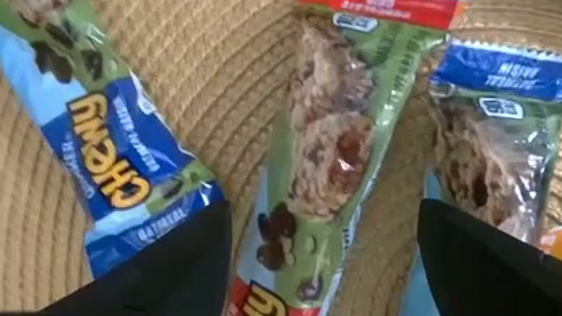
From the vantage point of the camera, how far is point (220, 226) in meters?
0.09

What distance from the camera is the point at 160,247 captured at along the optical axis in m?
0.08

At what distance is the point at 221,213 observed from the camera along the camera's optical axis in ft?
0.32

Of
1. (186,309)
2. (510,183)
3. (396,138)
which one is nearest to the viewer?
(186,309)

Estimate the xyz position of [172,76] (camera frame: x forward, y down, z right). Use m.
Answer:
(0.132, -0.024, -0.032)

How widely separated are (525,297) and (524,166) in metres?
0.05

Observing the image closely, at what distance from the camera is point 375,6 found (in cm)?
11.6

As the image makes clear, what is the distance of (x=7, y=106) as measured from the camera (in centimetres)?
13.7

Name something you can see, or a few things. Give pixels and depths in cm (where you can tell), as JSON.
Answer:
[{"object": "blue-and-green bar", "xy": [59, 100]}, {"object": "red-ended granola bar", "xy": [318, 168]}, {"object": "blue-topped bar", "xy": [493, 147], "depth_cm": 10.9}]

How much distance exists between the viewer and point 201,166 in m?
0.13

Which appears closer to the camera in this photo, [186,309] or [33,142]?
[186,309]

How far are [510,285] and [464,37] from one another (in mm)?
78

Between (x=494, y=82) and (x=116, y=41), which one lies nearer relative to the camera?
(x=494, y=82)

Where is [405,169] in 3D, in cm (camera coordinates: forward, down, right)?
(13.0, 0.3, 3.6)

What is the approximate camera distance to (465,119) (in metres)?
0.11

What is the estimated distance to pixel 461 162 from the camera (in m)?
0.11

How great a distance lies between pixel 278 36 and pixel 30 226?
3.91 inches
